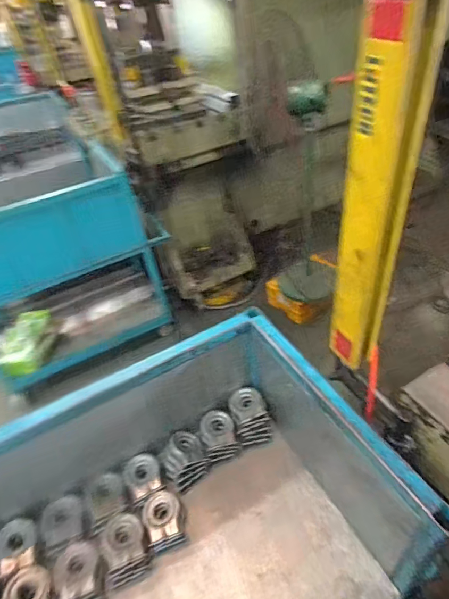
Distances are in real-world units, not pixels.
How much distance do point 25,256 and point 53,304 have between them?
44.1cm

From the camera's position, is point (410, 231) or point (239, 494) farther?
point (410, 231)

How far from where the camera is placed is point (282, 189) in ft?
7.36

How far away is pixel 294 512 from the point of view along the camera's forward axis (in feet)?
3.20

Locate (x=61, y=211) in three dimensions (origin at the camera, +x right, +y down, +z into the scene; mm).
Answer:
(-775, -422, 1885)

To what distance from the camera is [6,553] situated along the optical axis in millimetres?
936

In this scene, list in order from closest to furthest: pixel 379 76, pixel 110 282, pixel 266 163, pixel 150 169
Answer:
pixel 379 76 < pixel 150 169 < pixel 266 163 < pixel 110 282

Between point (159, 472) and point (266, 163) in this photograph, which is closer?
point (159, 472)

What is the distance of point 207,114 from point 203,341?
1.63 metres

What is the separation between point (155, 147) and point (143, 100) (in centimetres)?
24.4

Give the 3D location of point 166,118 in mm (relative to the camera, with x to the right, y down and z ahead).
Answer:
(-323, -1021, 2178)

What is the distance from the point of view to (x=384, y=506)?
29.17 inches

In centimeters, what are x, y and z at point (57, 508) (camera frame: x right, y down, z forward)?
(-43.0, 54.1, 101.4)

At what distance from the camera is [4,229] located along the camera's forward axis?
1819 mm

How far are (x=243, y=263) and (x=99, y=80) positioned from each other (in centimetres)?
129.2

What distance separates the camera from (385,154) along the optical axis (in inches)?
17.70

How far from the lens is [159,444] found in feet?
3.55

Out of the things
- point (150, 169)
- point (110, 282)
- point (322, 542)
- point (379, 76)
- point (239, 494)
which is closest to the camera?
point (379, 76)

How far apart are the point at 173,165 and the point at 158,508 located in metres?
1.95

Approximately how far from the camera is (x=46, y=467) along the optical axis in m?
1.07

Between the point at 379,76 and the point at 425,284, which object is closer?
the point at 379,76

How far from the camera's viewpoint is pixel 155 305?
7.716ft

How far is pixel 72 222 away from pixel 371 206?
1.74 m
